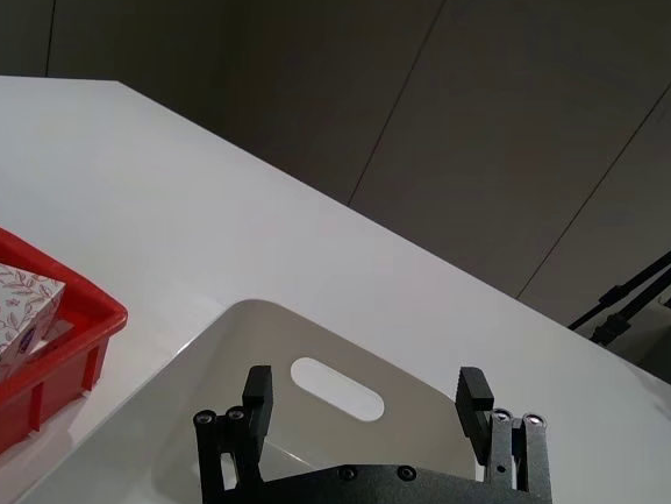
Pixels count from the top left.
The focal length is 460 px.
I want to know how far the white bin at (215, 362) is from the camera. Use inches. 13
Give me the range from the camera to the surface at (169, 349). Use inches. 17
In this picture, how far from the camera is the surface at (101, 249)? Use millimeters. 513
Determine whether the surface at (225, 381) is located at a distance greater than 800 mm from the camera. No
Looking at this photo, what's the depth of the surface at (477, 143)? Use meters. 2.12
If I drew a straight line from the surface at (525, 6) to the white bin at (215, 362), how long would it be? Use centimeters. 211
